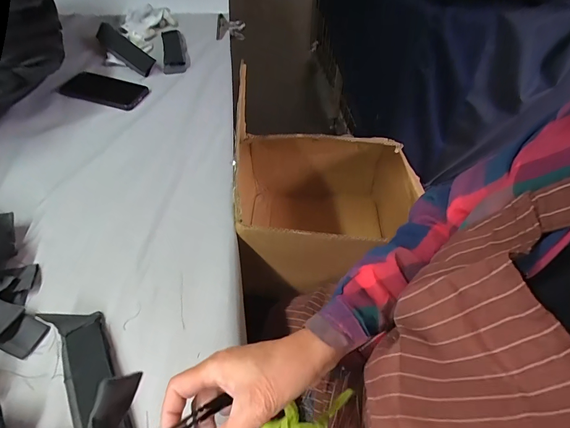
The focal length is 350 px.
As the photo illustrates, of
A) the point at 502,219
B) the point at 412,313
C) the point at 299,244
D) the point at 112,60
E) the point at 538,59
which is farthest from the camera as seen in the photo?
the point at 538,59

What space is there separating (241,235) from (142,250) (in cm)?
14.2

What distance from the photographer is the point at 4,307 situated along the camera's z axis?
41.0 centimetres

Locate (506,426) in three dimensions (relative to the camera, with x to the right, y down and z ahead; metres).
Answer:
(0.106, 0.102, 0.166)

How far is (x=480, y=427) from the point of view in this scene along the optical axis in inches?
6.85

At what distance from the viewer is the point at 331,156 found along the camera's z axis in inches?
36.84

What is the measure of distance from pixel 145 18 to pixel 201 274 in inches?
28.71

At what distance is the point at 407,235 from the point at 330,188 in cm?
71.5

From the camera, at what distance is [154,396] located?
37.0 centimetres

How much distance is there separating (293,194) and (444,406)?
3.015 feet

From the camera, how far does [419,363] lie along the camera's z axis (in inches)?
8.43

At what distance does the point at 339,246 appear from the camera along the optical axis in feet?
1.60

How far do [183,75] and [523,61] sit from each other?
83.5 cm

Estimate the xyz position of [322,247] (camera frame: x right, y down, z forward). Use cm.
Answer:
(5.3, 4.8, 49.5)

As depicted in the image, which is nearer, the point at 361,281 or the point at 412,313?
the point at 412,313

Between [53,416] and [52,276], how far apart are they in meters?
0.17

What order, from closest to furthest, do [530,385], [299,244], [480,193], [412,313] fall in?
[530,385] < [412,313] < [480,193] < [299,244]

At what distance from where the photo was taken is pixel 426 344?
223 millimetres

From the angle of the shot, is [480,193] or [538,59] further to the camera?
[538,59]

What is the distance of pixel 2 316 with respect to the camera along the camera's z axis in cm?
40.4

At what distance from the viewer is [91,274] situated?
0.47 m

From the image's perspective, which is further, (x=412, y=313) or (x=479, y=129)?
(x=479, y=129)

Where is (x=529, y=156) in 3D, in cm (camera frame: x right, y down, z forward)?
(16.5, -3.9, 23.5)
